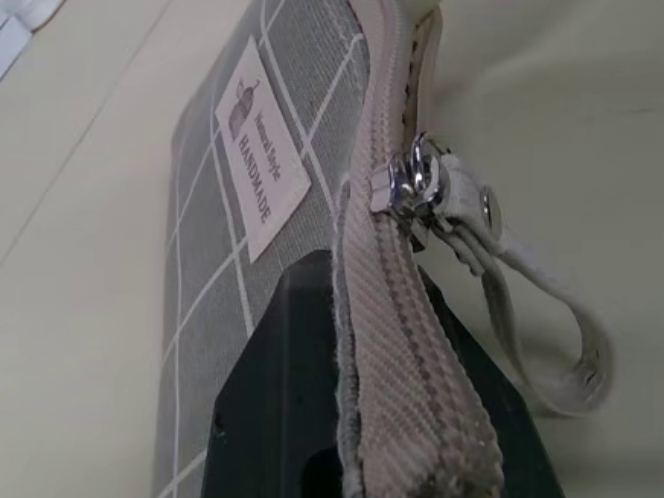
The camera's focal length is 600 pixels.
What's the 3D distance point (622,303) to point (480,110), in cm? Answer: about 7.4 centimetres
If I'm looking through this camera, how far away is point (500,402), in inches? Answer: about 2.6 inches
